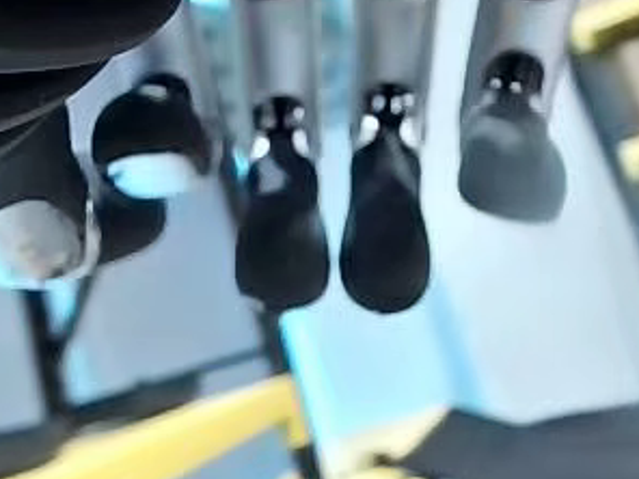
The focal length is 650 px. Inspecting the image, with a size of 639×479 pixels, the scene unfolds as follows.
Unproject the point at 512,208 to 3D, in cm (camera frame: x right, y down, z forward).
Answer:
(3.4, -0.6, 11.7)

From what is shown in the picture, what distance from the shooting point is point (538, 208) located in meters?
0.12

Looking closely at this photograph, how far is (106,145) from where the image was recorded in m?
0.13

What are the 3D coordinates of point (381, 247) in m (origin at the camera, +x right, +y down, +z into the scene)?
(0.012, 0.001, 0.125)

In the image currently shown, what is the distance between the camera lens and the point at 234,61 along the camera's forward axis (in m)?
0.12

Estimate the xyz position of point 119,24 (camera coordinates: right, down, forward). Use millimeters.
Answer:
(-21, -23, 67)

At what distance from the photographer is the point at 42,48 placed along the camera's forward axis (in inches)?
2.43

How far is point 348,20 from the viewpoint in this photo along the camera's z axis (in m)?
0.12

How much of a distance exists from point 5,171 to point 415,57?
7.4cm

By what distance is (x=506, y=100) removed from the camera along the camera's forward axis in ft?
0.37

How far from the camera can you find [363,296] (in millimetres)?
128

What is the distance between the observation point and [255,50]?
119 millimetres

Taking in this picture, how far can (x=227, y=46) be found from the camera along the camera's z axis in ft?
0.40
